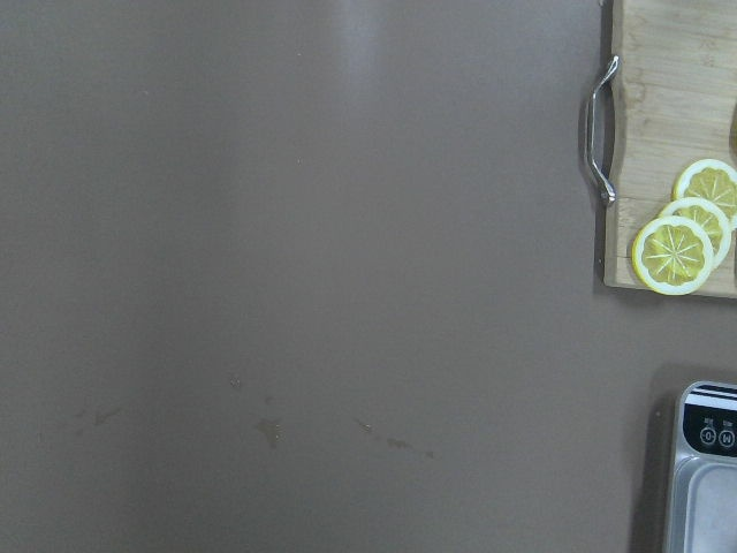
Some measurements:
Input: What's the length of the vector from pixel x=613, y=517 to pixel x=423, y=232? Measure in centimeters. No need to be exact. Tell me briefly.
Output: Looks like 25 cm.
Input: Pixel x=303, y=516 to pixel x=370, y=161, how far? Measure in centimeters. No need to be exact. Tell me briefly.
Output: Just about 26 cm.
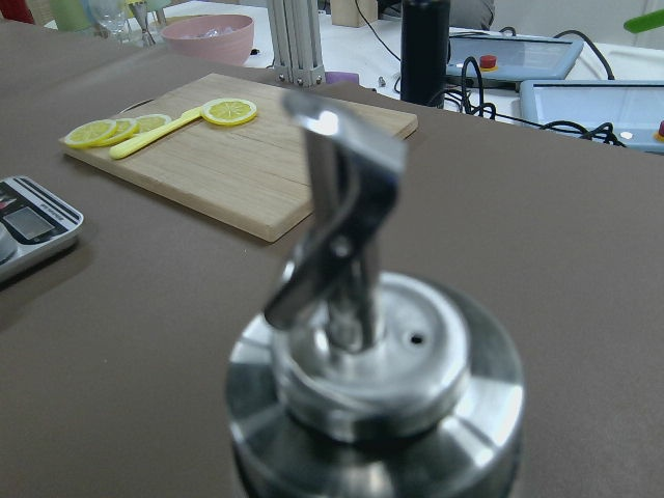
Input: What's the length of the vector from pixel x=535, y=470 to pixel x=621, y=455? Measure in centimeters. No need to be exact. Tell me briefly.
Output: Looks like 4 cm.
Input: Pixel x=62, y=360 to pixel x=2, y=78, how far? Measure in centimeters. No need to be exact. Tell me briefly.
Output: Just about 72 cm.
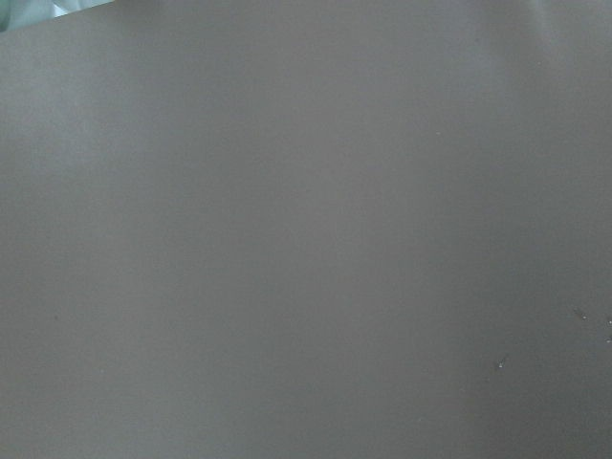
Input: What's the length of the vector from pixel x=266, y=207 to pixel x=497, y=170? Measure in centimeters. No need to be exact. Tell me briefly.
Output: Looks like 22 cm.
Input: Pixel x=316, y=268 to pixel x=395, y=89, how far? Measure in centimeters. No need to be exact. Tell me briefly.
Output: Just about 19 cm.
